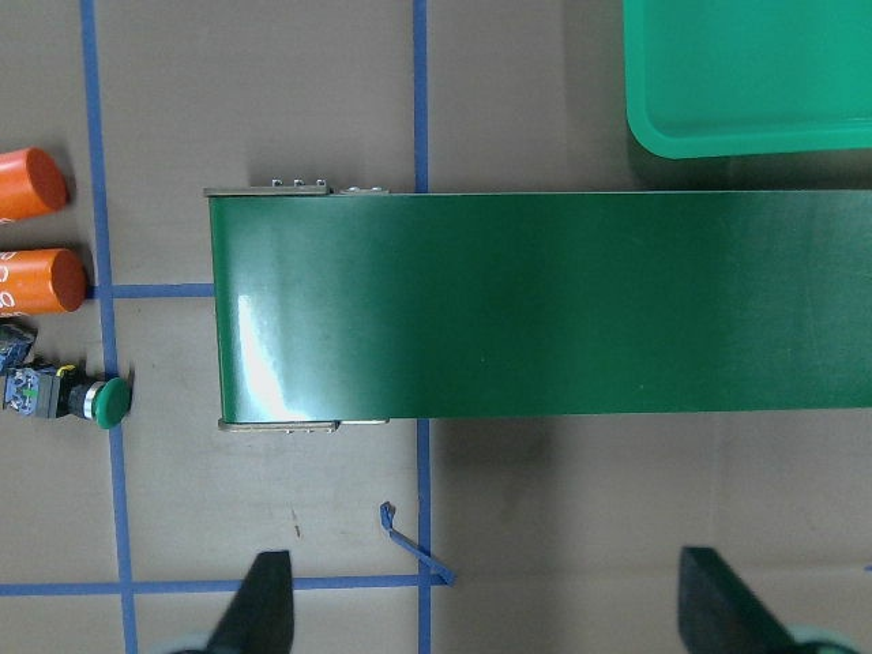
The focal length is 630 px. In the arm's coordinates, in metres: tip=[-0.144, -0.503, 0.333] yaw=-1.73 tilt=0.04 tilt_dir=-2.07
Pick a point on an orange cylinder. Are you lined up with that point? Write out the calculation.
Orange cylinder: at (41, 279)
Going straight down, the gripper lands at: (442, 369)
Error right in the picture ~ -0.273 m
Error up in the picture ~ 0.061 m
Picture right, in the arm's axes = (cos(yaw), sin(yaw)) = (cos(-1.73), sin(-1.73)) = (-0.159, -0.987)
Picture up, in the arm's axes = (-sin(yaw), cos(yaw)) = (0.987, -0.159)
Move = error right * picture right + error up * picture up = -0.273 * (-0.159, -0.987) + 0.061 * (0.987, -0.159) = (0.104, 0.260) m
New position = tip + move = (-0.144, -0.503) + (0.104, 0.260) = (-0.040, -0.243) m
Length of the move = sqrt(0.104**2 + 0.260**2) = 0.280 m
Lined up (within 0.02 m)? 0.280 >= 0.02, so no
